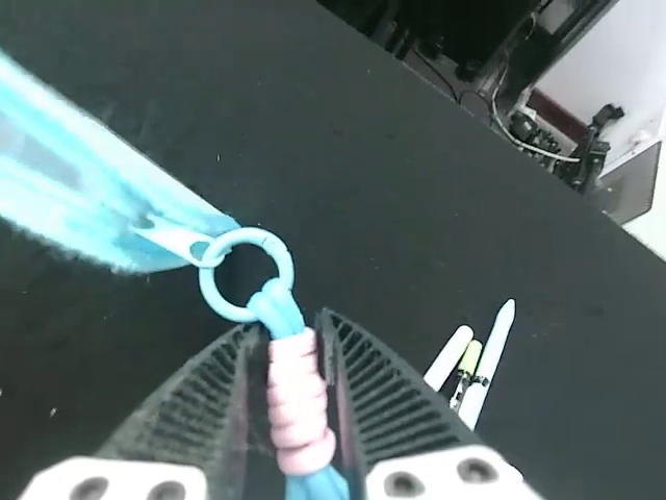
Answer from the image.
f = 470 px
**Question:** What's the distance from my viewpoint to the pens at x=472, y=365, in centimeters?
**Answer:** Close to 32.5 cm.

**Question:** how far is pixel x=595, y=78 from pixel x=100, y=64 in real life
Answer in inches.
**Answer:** About 49.4 in apart.

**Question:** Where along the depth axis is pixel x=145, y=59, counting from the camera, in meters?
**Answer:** It's roughly 0.339 m from the lens.

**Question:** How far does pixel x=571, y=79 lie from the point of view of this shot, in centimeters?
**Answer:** Maybe 126.2 cm.

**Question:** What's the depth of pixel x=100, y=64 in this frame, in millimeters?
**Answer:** 326 mm.

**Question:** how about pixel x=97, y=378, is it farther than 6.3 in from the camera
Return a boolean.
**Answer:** true

